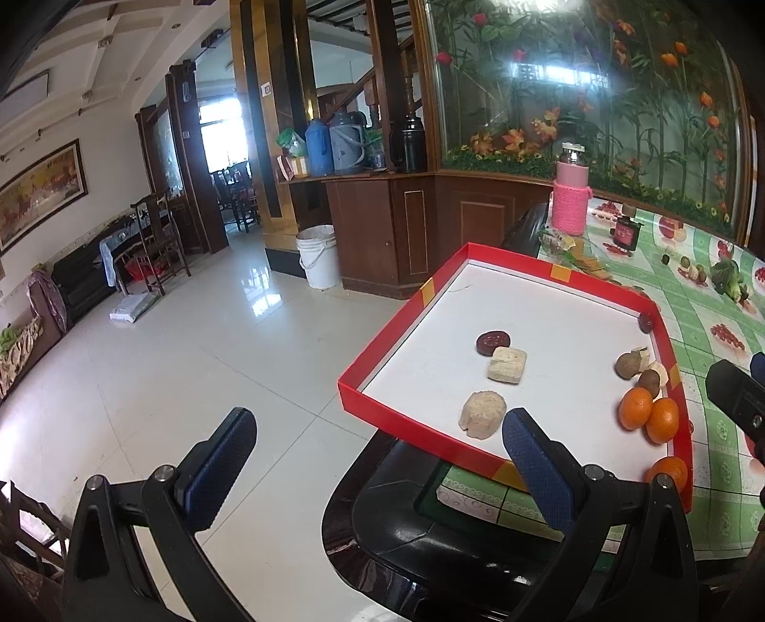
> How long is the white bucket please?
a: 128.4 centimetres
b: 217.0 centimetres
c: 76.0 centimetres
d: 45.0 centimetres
d
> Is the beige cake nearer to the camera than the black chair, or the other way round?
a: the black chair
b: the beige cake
a
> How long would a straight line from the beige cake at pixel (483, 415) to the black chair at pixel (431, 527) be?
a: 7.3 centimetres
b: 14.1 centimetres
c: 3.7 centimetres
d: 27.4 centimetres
a
